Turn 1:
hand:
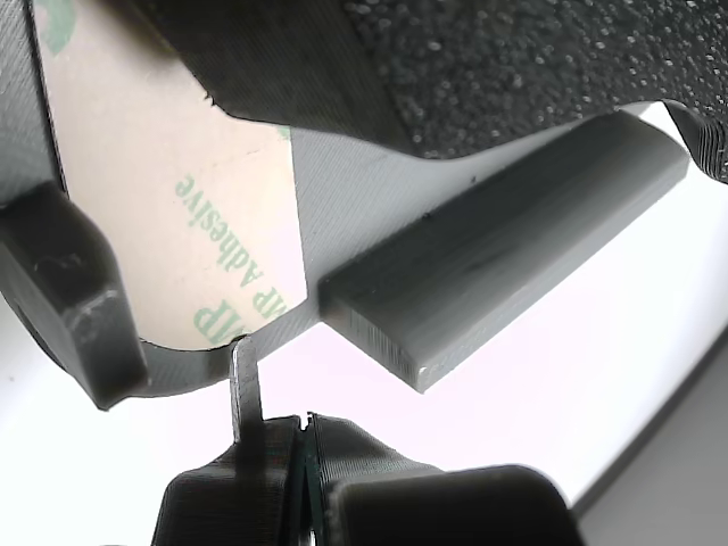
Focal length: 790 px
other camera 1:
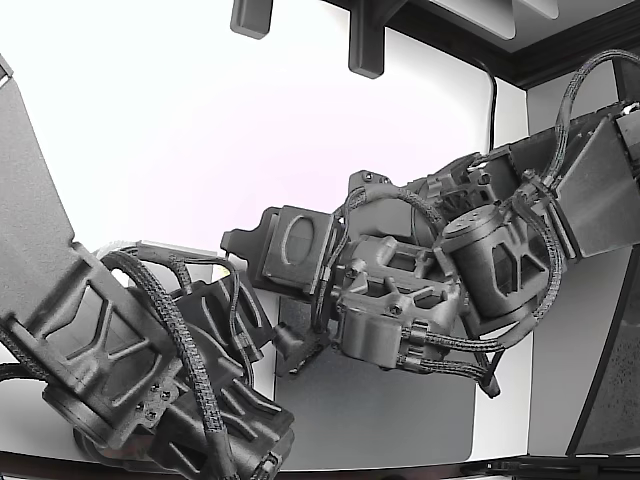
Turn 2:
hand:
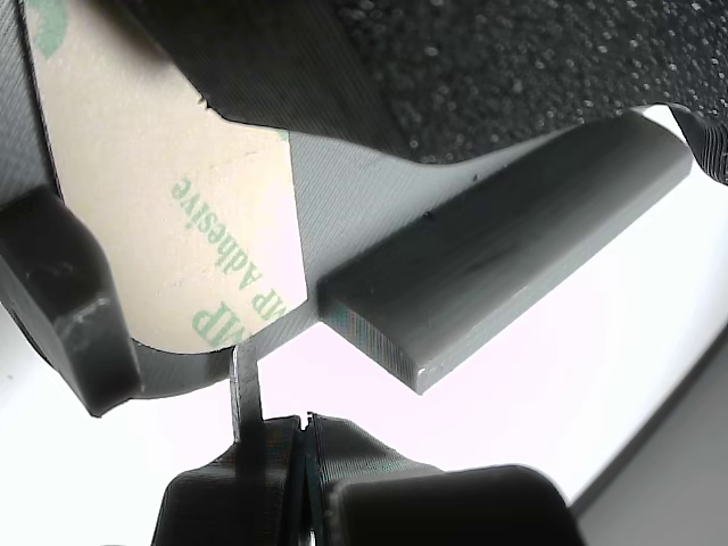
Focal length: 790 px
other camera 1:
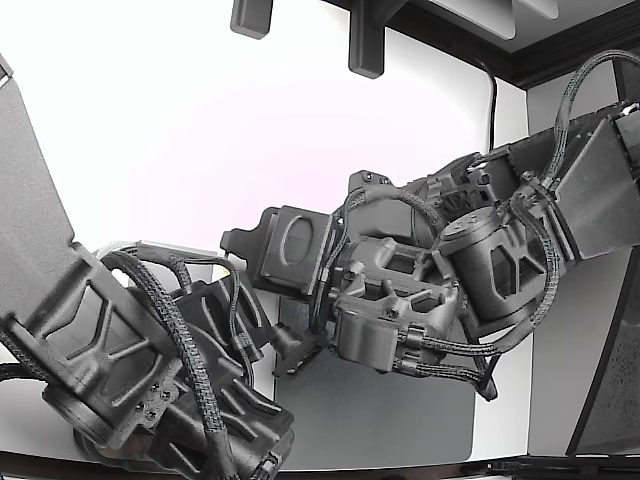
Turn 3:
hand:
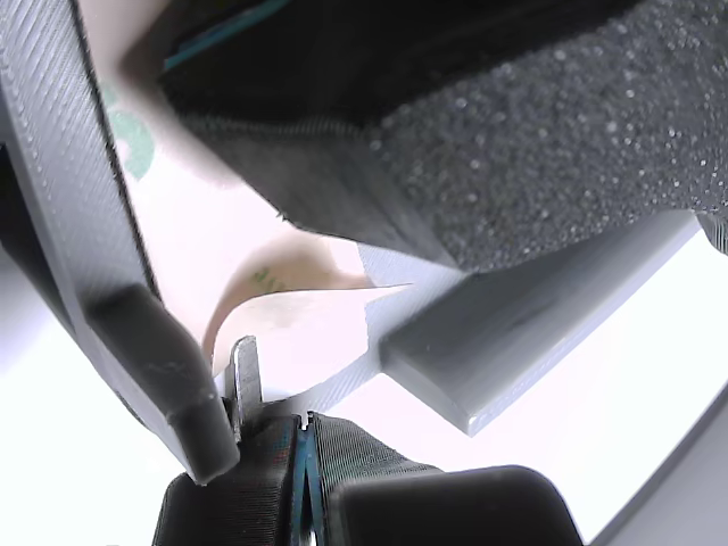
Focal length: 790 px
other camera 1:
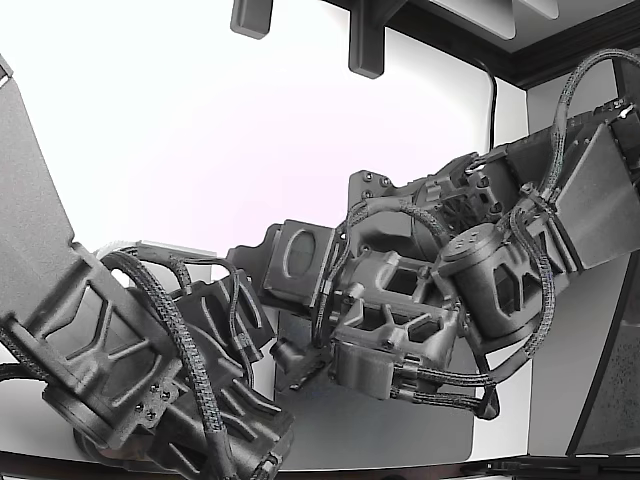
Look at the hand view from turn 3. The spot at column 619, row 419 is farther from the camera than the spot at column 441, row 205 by 37.5cm.
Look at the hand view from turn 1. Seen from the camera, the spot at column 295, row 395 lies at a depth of 22.5cm.
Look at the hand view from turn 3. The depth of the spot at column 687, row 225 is 15.6cm.
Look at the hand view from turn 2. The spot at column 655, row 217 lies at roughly 38.4cm from the camera.
